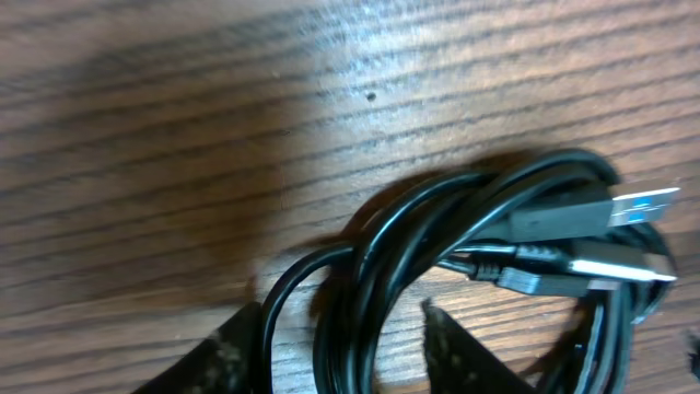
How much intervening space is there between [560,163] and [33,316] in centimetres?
14.4

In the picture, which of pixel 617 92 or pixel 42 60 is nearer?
pixel 42 60

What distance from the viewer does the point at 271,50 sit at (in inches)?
3.41

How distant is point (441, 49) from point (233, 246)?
0.077m

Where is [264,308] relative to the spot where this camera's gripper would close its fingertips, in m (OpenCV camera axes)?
(-0.022, -0.004, -0.001)

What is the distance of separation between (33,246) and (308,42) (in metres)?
0.085

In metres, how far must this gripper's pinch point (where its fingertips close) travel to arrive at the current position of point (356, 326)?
0.003

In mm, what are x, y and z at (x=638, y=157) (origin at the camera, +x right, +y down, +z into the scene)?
(96, -14, 118)

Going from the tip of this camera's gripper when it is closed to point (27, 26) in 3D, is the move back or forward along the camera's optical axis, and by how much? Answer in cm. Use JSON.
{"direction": "back", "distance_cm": 2.0}

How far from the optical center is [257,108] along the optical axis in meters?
0.089

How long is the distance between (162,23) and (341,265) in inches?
2.99

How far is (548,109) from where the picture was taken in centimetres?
10.6

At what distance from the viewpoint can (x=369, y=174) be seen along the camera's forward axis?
10.0 cm

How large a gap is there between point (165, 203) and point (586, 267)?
11.4cm

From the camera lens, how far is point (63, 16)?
0.076 m

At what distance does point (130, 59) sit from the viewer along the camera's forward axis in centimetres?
8.1

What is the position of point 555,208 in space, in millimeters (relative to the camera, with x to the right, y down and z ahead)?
(51, 3, 89)

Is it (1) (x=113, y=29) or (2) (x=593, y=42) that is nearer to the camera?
(1) (x=113, y=29)

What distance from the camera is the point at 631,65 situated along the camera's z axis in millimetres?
108

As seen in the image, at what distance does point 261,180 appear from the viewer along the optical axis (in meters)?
0.094

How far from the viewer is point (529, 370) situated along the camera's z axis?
5.28 inches

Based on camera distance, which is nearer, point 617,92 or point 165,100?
point 165,100

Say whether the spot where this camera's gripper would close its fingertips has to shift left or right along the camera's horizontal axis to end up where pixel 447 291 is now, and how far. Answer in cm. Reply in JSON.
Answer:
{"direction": "right", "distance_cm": 3.3}

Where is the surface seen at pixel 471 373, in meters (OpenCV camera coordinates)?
(0.021, 0.031, 0.062)
